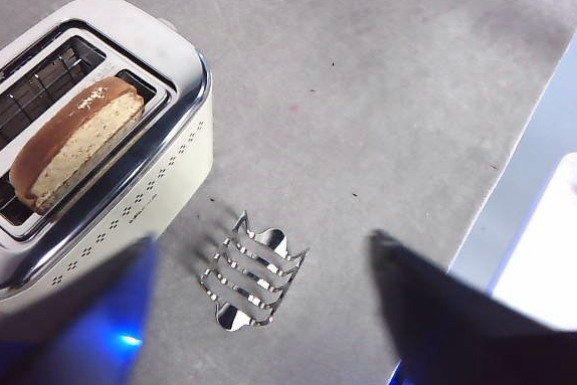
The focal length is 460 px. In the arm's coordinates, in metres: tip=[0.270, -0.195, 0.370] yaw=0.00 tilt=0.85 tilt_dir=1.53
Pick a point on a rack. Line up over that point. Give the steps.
Rack: at (253, 270)
Going straight down, the gripper lands at: (246, 354)
Gap right in the picture ≈ 0.006 m
Gap up in the picture ≈ 0.081 m
Picture right, in the arm's axes = (cos(yaw), sin(yaw)) = (cos(0.00), sin(0.00)) = (1.000, 0.000)
Picture up, in the arm's axes = (-sin(yaw), cos(yaw)) = (0.000, 1.000)
Move = gap right × picture right + gap up × picture up = 0.006 × (1.000, 0.000) + 0.081 × (0.000, 1.000) = (0.006, 0.081) m
Goal = tip + move = (0.270, -0.195) + (0.006, 0.081) = (0.276, -0.114) m
Length of the move = √(0.006² + 0.081²) = 0.081 m
Already lined up (within 0.02 m)? 0.081 ≥ 0.02, so no
